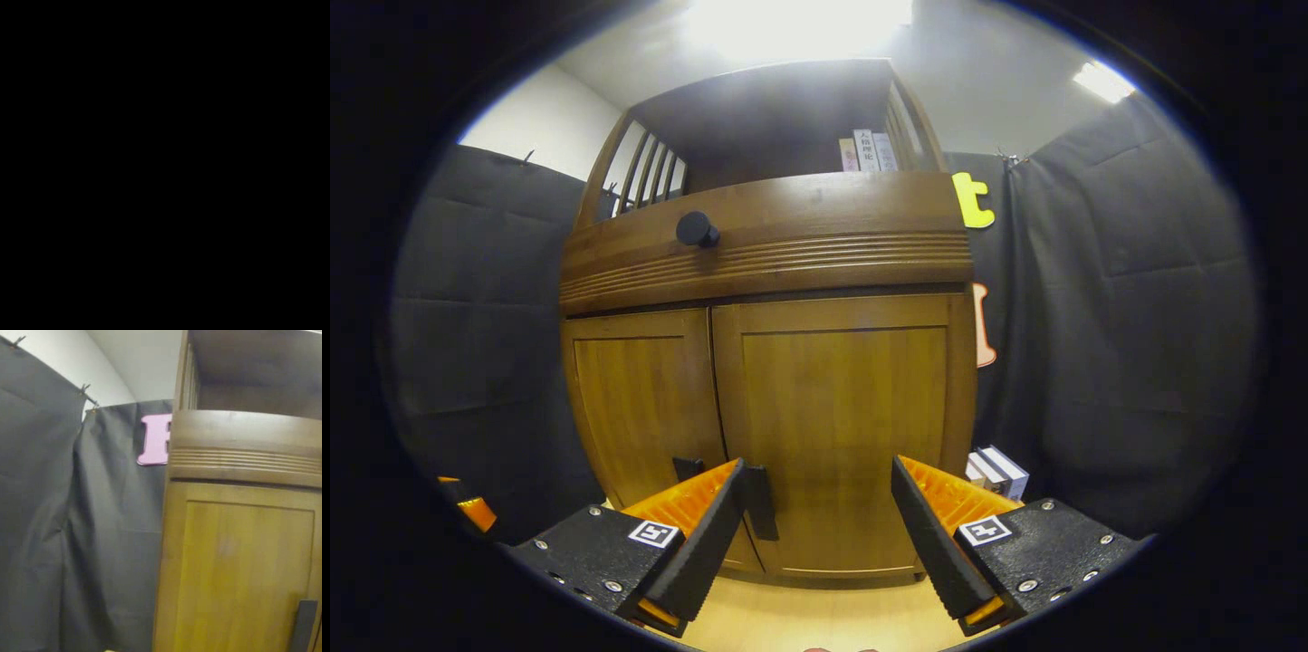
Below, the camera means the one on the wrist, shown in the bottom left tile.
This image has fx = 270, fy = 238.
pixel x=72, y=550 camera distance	995 mm.
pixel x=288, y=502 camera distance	368 mm.
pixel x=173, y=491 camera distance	399 mm.
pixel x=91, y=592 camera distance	947 mm.
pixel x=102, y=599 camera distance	937 mm.
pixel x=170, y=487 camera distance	402 mm.
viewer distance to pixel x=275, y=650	317 mm.
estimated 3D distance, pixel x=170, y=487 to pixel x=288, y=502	181 mm.
